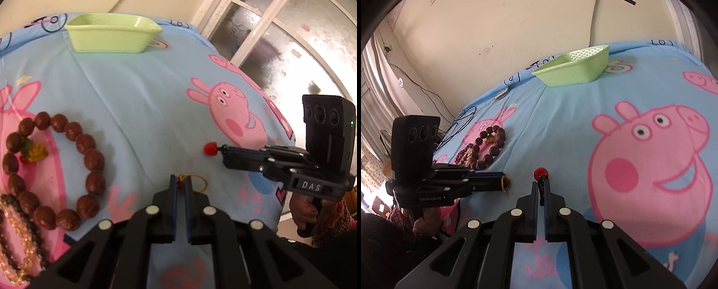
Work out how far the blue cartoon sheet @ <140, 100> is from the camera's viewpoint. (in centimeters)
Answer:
Close to 16.6 centimetres.
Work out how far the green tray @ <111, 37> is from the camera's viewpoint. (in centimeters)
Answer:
Close to 17.9 centimetres.
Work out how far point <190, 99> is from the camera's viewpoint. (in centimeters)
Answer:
Close to 20.7 centimetres.
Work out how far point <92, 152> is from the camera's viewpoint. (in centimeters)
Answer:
Close to 9.9 centimetres.
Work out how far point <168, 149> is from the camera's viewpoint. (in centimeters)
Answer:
Close to 14.5 centimetres.
